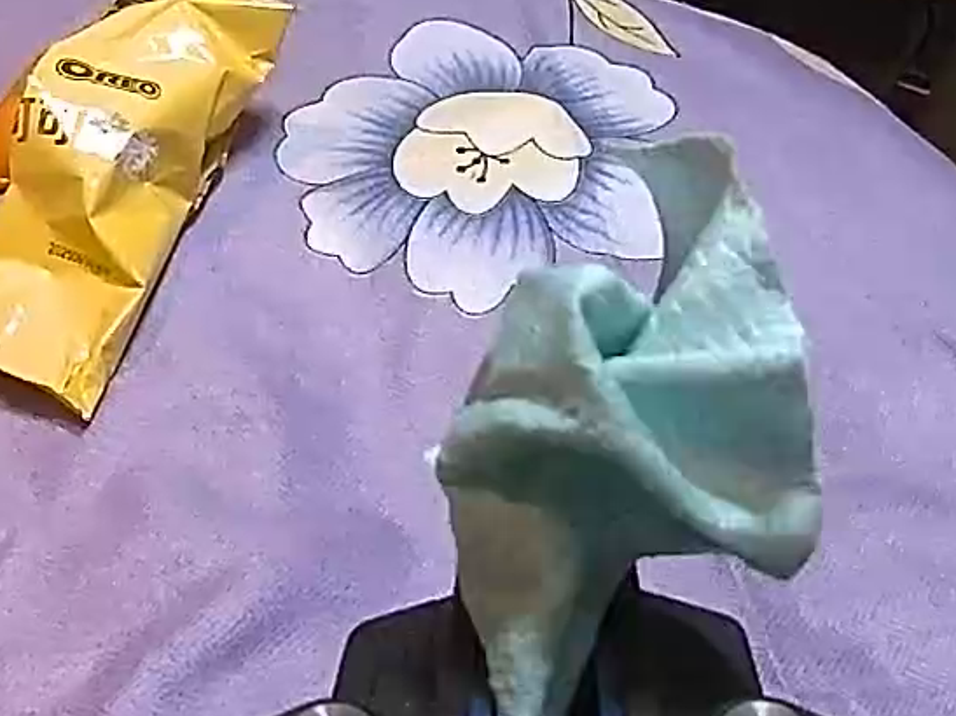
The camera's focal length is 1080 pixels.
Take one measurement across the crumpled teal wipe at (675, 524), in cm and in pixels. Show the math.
Real size ≈ 3.1 cm
Edges: (457, 555), (820, 504)
Size in the image = √((820 − 457)² + (555 − 504)²) = 367 px
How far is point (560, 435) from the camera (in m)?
0.08
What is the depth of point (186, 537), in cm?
23.8
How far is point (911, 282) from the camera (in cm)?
31.2
